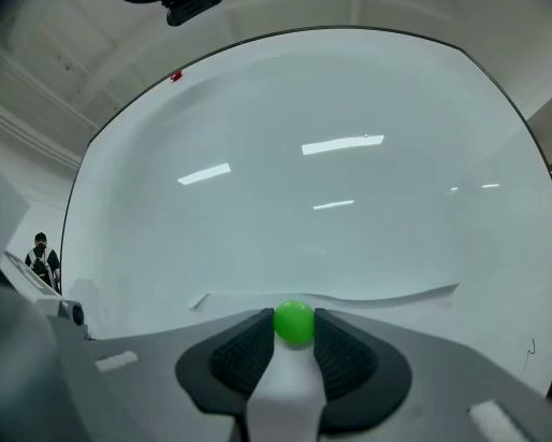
Prompt: Give me the depth of the magnet at pixel 294,321. Give it in mm.
Response: The camera is 98 millimeters from the magnet at pixel 294,321.

Prompt: Give me the depth of pixel 192,309. Give it in mm.
Response: The camera is 130 millimeters from pixel 192,309.

Prompt: Give me the depth of pixel 223,176. Give it in mm.
Response: The camera is 154 millimeters from pixel 223,176.

Prompt: Give me the depth of pixel 192,183. Give it in mm.
Response: The camera is 163 millimeters from pixel 192,183.

Prompt: Give me the depth of pixel 153,282. Give it in mm.
Response: The camera is 148 millimeters from pixel 153,282.

